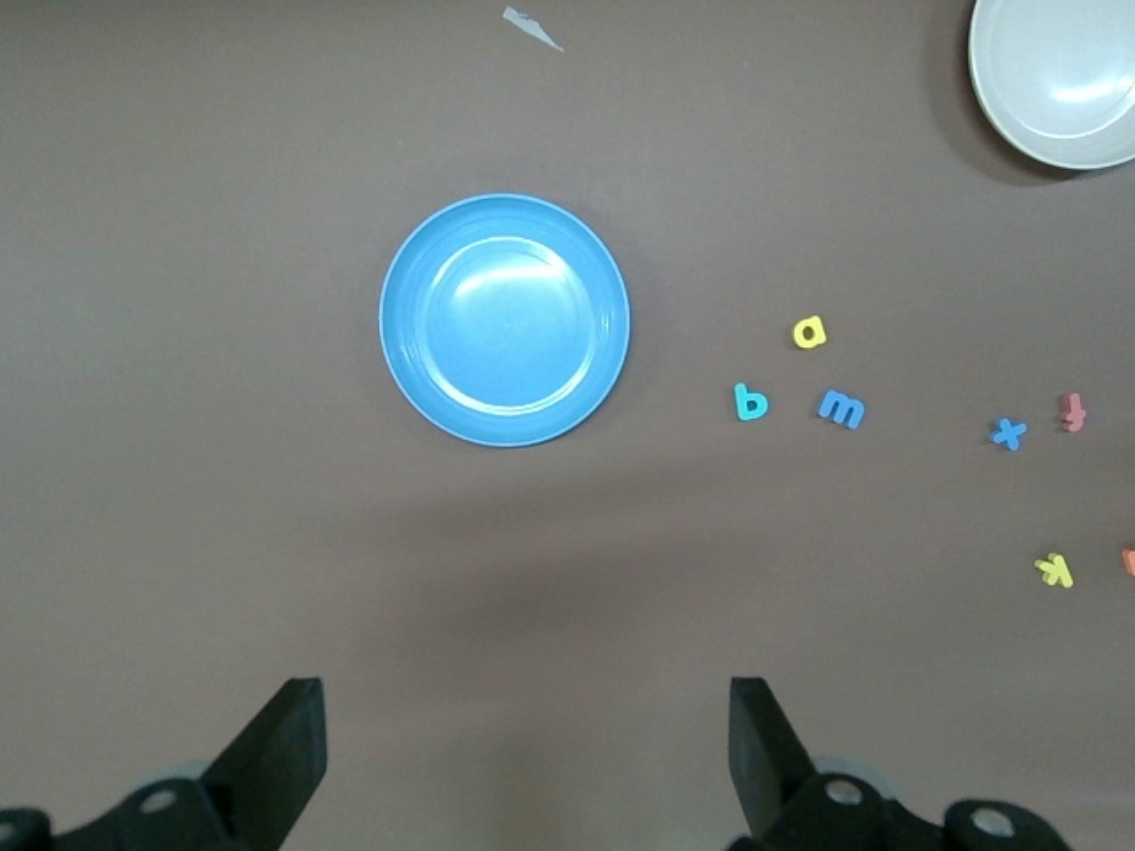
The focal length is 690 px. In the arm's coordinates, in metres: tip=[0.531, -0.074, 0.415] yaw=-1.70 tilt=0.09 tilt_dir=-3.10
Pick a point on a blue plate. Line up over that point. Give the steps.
Blue plate: pixel (502, 309)
Where the gripper would land: (553, 423)
Gap right in the image ~ -0.039 m
Gap up in the image ~ 0.093 m
Image right, in the arm's axes = (cos(yaw), sin(yaw)) = (cos(-1.70), sin(-1.70)) = (-0.129, -0.992)
Image up, in the arm's axes = (-sin(yaw), cos(yaw)) = (0.992, -0.129)
Move = gap right * image right + gap up * image up = -0.039 * (-0.129, -0.992) + 0.093 * (0.992, -0.129) = (0.097, 0.027) m
Target = tip + move = (0.531, -0.074) + (0.097, 0.027) = (0.628, -0.047) m
Length of the move = sqrt(0.097**2 + 0.027**2) = 0.101 m
Lined up before the move (within 0.02 m)? 0.101 >= 0.02, so no
